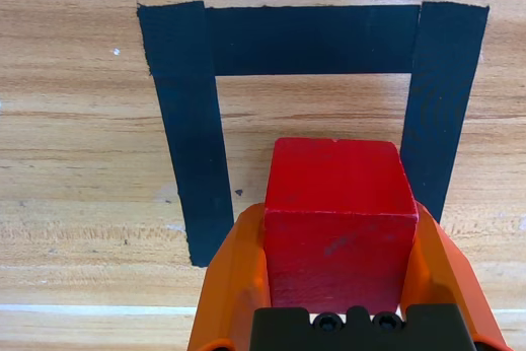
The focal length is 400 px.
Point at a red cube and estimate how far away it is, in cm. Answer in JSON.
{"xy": [340, 205], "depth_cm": 10.4}
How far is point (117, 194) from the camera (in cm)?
15.3
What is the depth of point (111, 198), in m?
0.154
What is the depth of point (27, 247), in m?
0.168
